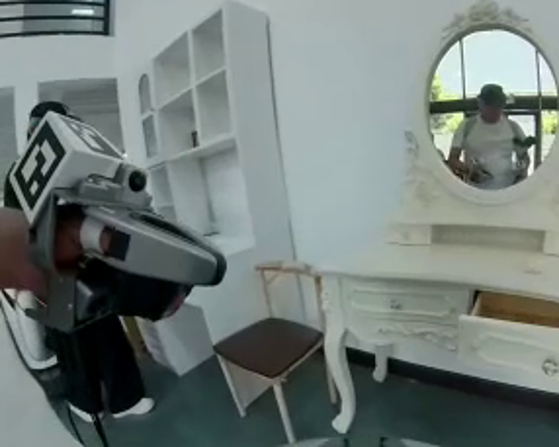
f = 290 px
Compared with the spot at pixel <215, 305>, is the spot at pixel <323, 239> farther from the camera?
yes
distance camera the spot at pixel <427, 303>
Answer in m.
0.70 m
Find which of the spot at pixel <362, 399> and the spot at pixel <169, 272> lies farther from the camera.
the spot at pixel <362, 399>
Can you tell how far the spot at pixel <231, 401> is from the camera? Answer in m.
1.32 m
